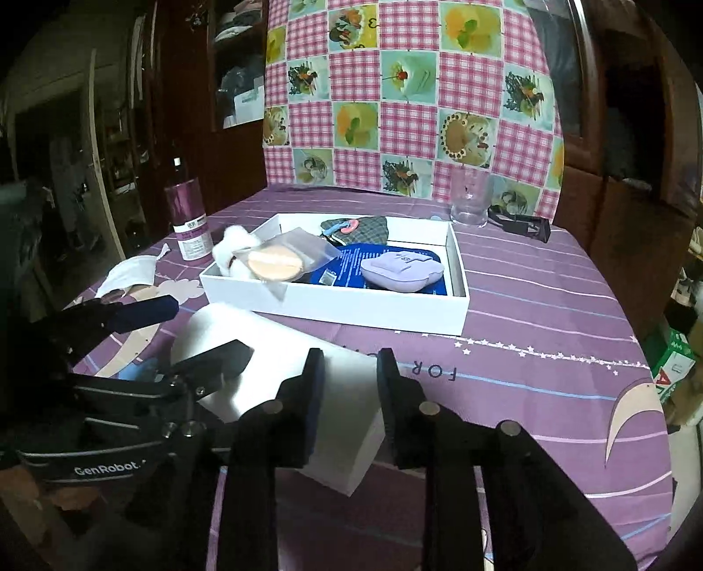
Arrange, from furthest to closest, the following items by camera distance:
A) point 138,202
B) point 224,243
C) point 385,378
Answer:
1. point 138,202
2. point 224,243
3. point 385,378

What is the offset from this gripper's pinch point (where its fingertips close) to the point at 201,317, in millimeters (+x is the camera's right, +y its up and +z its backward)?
(-102, 18, -37)

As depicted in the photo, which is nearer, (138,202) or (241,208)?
(241,208)

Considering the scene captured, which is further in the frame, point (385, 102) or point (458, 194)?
point (385, 102)

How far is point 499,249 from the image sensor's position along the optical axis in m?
0.368

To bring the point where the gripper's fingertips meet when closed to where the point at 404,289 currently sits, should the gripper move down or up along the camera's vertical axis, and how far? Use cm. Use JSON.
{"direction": "up", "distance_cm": 3.7}

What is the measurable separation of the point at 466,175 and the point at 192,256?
18.37 inches

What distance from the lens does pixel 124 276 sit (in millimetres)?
318

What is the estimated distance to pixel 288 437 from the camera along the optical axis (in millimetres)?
70

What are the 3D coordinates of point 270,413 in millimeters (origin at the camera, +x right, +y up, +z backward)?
(-24, -38, -75)

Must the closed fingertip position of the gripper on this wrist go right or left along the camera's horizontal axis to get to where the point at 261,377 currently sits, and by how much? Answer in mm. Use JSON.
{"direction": "left", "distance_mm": 46}

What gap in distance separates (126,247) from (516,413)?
2650 mm

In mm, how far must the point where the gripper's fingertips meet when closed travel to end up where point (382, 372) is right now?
27

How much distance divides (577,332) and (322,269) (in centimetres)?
28.0

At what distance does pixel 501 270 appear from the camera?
0.316 m

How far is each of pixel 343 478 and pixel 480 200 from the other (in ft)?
1.493

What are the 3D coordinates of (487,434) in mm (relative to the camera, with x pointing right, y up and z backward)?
(44, -46, -68)

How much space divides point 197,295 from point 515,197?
0.619 m

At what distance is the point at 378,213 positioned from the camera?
51.0 cm

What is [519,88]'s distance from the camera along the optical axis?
1.051 ft

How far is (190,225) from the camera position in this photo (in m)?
0.343

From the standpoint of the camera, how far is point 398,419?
7.6 cm

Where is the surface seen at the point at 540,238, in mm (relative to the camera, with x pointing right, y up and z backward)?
(346, 92, -391)

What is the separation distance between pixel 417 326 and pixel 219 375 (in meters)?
0.168

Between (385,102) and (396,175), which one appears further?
(396,175)

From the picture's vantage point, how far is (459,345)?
216 mm

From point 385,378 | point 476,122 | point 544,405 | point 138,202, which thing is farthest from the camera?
point 138,202
